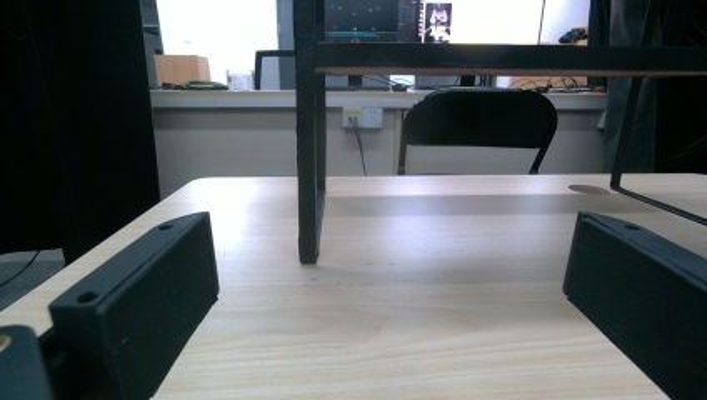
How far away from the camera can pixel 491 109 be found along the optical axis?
0.926 m

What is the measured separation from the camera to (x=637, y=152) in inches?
49.81

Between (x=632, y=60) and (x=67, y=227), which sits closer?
(x=632, y=60)

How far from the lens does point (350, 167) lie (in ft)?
5.043

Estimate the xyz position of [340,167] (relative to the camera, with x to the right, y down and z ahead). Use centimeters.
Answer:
(-5.2, -14.1, 152.6)

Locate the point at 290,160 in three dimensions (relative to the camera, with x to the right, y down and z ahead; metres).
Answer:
(-0.256, -0.165, 1.489)

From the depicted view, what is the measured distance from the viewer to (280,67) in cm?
226.0

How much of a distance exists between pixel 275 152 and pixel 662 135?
1.402 m

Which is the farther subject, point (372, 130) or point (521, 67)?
point (372, 130)

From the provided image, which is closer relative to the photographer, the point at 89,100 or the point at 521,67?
the point at 521,67

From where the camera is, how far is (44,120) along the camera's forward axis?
1.069 meters

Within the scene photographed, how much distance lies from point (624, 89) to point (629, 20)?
8.94 inches

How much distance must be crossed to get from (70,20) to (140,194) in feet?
1.849

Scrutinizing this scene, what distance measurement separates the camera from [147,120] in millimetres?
1203

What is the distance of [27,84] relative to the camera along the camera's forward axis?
1.041 metres

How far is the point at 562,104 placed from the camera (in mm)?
1478

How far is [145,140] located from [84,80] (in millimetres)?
248

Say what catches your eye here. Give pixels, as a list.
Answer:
- black chair (476,125)
